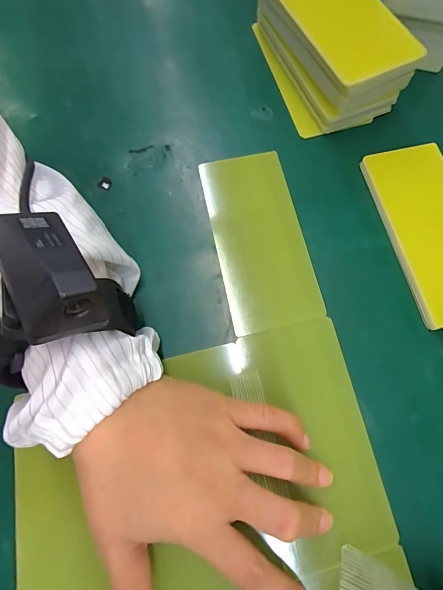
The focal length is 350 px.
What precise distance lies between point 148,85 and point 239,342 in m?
0.246

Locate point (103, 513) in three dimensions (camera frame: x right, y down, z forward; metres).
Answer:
(-0.055, 0.105, 0.196)

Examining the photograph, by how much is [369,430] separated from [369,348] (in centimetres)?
5.2

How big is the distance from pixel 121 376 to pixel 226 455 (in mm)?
71

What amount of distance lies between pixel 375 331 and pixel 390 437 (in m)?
0.067

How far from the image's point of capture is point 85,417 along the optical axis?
7.46 inches

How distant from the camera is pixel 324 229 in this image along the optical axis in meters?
0.266

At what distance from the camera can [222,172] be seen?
279 mm

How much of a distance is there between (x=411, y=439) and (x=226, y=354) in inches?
5.16

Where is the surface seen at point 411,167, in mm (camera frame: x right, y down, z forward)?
(156, -105, 262)

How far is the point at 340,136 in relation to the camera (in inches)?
11.24

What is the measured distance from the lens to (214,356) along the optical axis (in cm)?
24.9

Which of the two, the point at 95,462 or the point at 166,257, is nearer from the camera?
the point at 95,462

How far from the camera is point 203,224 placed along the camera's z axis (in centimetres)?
27.3

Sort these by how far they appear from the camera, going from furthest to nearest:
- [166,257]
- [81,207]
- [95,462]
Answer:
[166,257], [81,207], [95,462]

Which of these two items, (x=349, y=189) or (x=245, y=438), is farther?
(x=349, y=189)

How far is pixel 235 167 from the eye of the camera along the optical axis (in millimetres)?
280

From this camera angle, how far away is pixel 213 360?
0.815ft

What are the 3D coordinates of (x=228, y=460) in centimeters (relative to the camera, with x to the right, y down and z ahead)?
(0.6, 8.7, 20.3)

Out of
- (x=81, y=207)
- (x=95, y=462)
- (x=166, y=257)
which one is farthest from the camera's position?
(x=166, y=257)

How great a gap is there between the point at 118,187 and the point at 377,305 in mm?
218

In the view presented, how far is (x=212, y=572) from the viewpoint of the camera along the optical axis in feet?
0.725

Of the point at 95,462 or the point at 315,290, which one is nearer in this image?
the point at 95,462
